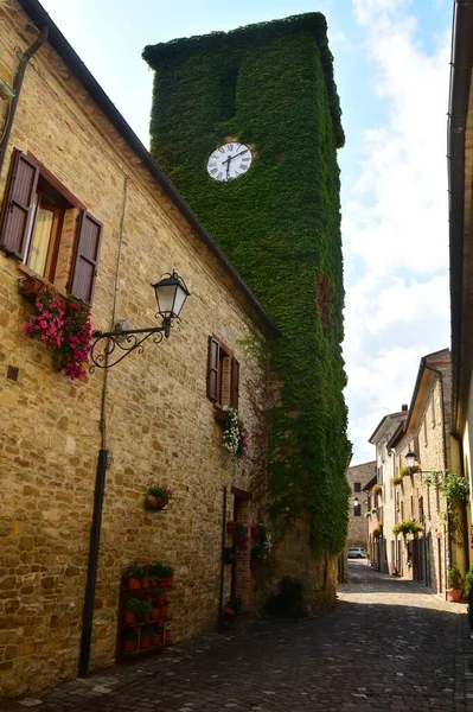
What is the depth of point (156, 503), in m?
8.156
